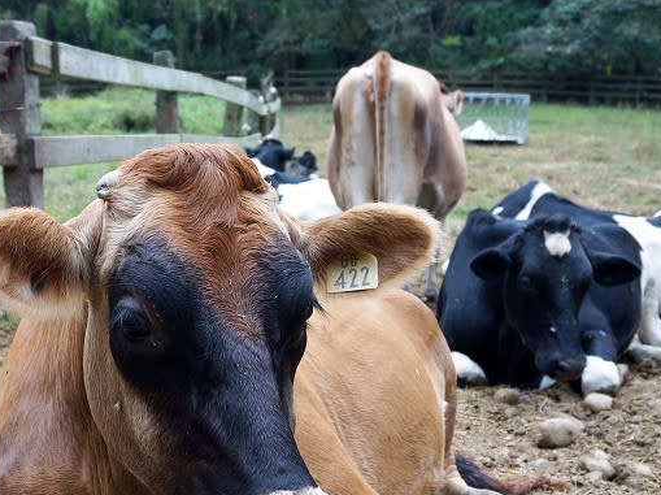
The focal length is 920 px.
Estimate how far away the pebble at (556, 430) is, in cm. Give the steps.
Edge pixels: (535, 435), (583, 430)
Physical size ≈ 25.5 cm
Size in pixels = √((583 - 535)² + (435 - 430)²) = 48 px
Depth = focal length × physical size / size in pixels = 920 × 25.5 / 48 = 488.8 cm
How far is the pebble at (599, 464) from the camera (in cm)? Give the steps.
Edge pixels: (593, 450), (610, 480)
Physical size ≈ 16.5 cm
Size in pixels = √((610 - 593)² + (480 - 450)²) = 34 px
Depth = focal length × physical size / size in pixels = 920 × 16.5 / 34 = 446.5 cm
